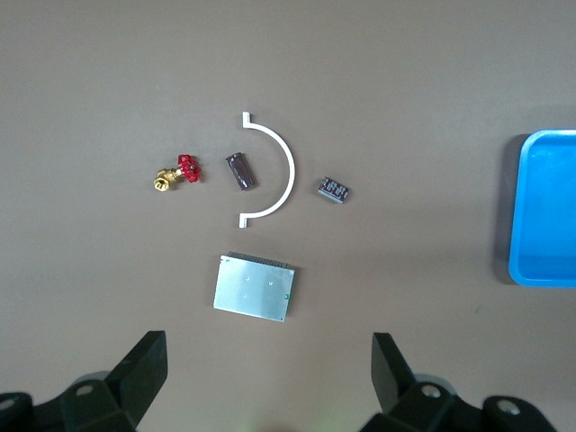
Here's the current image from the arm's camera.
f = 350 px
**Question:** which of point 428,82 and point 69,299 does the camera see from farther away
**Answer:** point 69,299

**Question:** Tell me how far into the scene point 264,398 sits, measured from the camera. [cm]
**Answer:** approx. 68.7 cm

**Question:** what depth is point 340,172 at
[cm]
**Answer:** approx. 61.4 cm

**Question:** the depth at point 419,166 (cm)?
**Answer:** approx. 60.6 cm

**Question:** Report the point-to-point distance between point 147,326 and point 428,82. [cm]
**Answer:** approx. 68.1 cm

